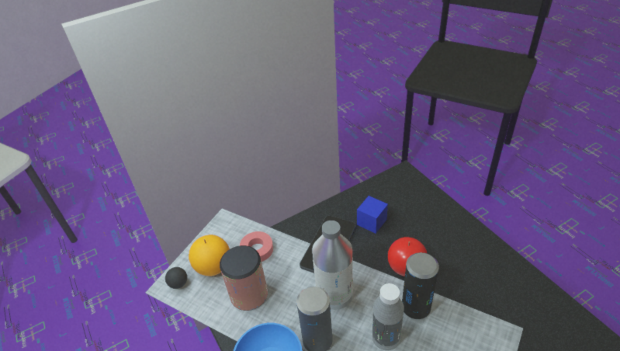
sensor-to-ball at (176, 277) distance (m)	0.92
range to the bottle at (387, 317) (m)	0.76
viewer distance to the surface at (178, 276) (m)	0.93
